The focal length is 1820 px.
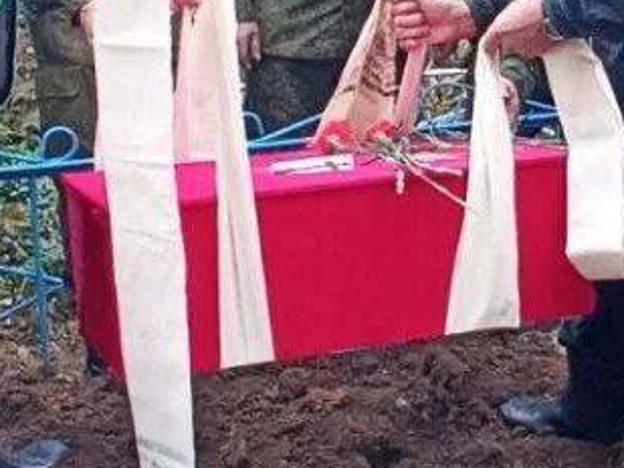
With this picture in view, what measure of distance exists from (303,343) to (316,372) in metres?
1.00

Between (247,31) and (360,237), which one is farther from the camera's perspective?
(247,31)

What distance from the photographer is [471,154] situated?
3.65 m

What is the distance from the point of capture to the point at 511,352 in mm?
4849

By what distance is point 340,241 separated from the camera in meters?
3.66

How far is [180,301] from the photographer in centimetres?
340

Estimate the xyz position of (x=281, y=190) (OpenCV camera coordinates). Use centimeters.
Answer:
(-6, -8, 358)

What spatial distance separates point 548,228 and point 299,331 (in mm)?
548

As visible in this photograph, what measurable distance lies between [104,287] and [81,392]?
0.87m

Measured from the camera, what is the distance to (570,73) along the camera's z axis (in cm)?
360

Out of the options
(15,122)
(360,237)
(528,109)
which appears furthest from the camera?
(15,122)

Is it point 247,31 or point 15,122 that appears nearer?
point 247,31

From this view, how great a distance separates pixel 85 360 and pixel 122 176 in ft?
5.82

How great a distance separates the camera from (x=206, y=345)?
3581 mm

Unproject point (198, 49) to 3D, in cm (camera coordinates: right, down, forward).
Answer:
(-22, -36, 365)

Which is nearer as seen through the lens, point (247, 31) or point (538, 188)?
point (538, 188)

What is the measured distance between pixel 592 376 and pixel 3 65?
4.90 ft

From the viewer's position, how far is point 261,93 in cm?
534

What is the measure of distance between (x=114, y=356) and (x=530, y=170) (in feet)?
3.00

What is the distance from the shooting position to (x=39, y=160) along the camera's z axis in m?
4.60

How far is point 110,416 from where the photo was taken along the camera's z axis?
14.3 feet

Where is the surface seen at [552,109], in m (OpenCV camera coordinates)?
(0.63, -0.33, 4.76)

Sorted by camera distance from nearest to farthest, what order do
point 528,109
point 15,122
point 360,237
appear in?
point 360,237 < point 528,109 < point 15,122
